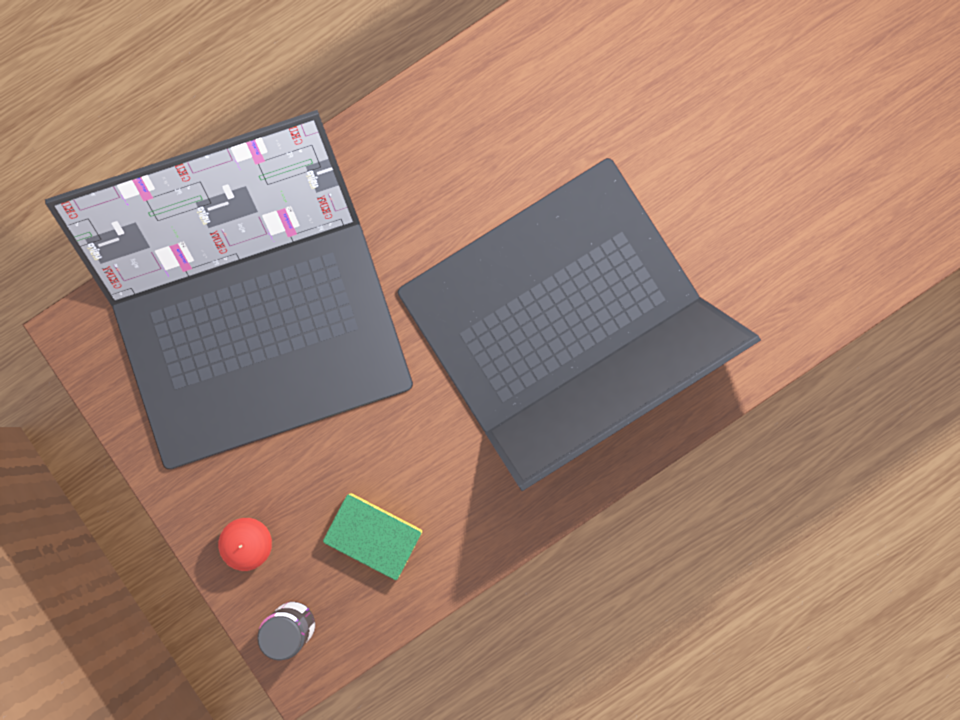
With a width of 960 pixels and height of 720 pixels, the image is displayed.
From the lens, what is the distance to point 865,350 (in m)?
2.724

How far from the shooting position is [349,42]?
2753 millimetres

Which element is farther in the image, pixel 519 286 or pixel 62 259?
pixel 62 259

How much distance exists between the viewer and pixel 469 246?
6.575 feet

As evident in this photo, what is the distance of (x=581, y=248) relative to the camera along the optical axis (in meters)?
2.004

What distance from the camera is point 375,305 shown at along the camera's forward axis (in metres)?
2.000

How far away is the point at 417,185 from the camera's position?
202.0 centimetres

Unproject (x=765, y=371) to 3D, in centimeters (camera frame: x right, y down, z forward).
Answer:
(39.2, 1.6, 200.7)

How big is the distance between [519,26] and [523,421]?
1.807 ft

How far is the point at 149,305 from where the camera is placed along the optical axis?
2.001 m

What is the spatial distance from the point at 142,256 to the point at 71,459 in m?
0.895

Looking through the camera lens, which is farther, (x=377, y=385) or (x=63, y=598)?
(x=63, y=598)

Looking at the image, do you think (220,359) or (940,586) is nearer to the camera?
(220,359)

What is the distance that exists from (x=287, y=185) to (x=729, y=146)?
0.611m

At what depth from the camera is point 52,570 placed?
7.813 feet

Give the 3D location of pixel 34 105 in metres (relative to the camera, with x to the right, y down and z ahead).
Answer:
(-0.837, -0.478, 2.748)

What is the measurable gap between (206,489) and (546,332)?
512 mm

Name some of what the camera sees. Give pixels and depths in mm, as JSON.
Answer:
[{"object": "jar", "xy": [286, 631], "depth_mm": 1848}, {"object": "laptop", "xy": [569, 323], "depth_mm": 1998}]
